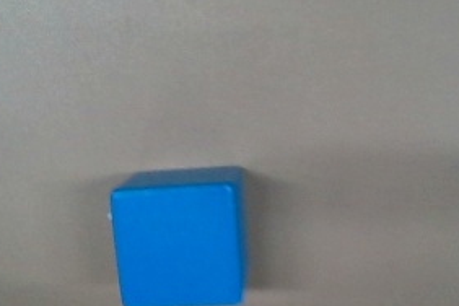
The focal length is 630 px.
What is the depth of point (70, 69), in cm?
28.2
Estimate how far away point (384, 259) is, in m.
0.296
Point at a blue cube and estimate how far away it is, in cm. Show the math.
Location: (179, 241)
Edge pixels: (112, 242), (244, 235)
Apparent span = √((244 − 112)² + (242 − 235)²) = 132 px
Physical span ≈ 5.2 cm
Distance from the camera = focal length × physical span ÷ apparent span = 630 × 5.2 ÷ 132 = 24.8 cm
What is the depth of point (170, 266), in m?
0.249
